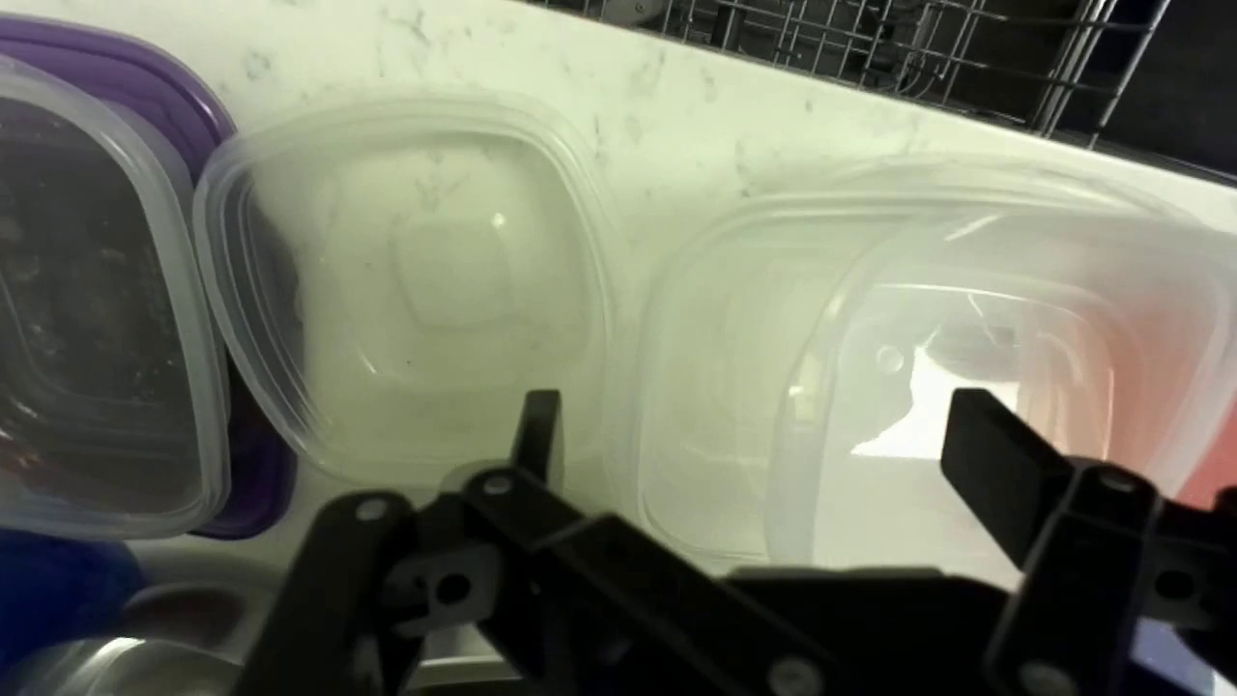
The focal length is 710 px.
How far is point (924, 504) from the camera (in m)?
0.375
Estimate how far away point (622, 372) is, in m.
0.354
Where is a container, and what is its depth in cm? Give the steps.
Location: (401, 218)
Edges: (220, 324), (603, 252)
Size in the image = sqrt((603 - 220)^2 + (324 - 252)^2) = 390 px
Real size: about 16.5 cm
Distance from the camera = focal length * real size / size in the image = 710 * 16.5 / 390 = 30.0 cm
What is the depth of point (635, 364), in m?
0.350
